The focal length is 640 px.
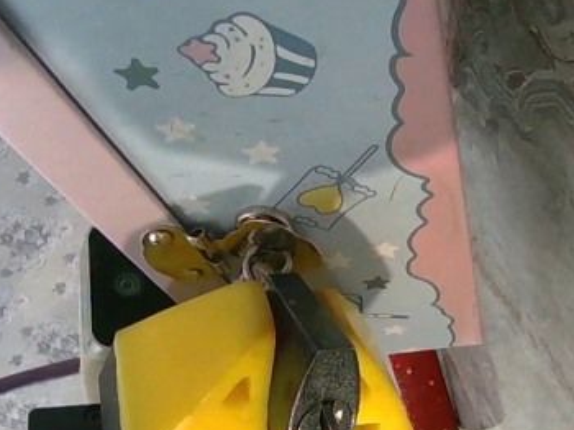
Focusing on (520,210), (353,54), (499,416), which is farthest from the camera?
(499,416)

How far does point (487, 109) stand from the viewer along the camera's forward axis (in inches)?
8.67

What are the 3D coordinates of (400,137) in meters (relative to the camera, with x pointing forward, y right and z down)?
(0.116, 0.021, -0.014)

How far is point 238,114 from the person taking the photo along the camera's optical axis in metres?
0.113

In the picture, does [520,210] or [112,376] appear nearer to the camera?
[112,376]

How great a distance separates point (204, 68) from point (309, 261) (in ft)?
0.174

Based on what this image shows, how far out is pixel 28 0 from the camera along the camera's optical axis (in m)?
0.099

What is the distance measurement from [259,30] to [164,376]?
63mm

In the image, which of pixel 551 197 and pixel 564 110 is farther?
pixel 551 197

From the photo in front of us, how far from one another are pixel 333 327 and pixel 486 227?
0.556 ft

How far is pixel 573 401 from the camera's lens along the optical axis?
8.26 inches

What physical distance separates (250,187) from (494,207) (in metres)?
0.148

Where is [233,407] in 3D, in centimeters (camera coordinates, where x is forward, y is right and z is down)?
(11.4, -0.9, 3.5)

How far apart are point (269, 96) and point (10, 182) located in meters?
0.636

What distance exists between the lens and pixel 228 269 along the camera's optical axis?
0.144m

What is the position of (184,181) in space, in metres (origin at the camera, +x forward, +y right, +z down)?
(0.125, -0.019, -0.006)

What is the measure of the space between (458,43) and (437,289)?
0.394 feet

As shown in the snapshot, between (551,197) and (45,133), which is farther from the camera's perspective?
(551,197)

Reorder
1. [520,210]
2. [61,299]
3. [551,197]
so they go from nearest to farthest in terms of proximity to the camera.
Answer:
[551,197] < [520,210] < [61,299]

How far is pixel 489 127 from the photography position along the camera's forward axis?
0.732 feet

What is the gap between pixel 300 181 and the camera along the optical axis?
125 mm

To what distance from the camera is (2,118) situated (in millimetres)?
113

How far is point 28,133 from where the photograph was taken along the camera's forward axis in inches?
4.54
